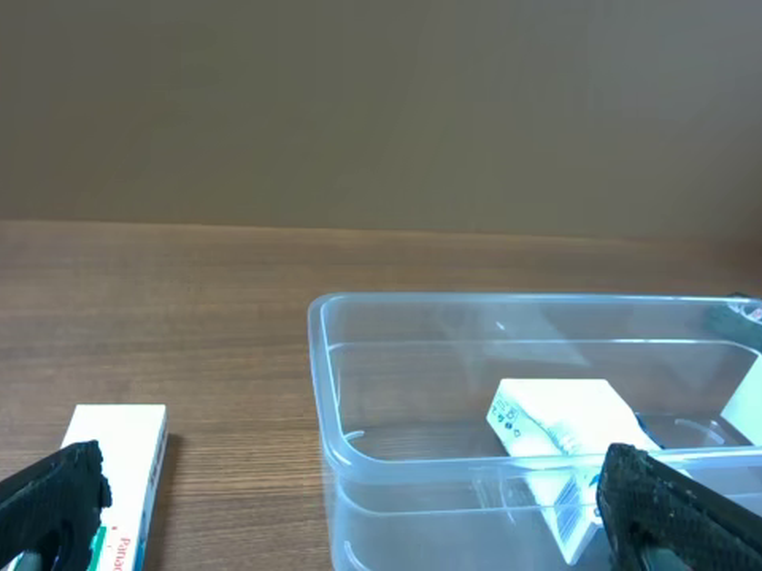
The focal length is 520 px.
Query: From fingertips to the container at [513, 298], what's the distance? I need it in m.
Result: Something like 0.243m.
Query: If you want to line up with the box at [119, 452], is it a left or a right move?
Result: The answer is left.
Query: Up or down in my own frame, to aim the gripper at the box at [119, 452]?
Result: For pointing at the box at [119, 452], the required vertical shift in the gripper's own frame is down.
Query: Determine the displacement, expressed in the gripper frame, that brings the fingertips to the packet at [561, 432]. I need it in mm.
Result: Move the gripper 112mm right, 122mm down and 146mm forward.
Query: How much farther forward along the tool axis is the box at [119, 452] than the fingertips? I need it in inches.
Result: I'd say 5.4in.
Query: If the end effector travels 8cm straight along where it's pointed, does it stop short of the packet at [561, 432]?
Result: Yes
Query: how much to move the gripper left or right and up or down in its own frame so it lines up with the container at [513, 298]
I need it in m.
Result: Move the gripper 0.097m right and 0.074m down.
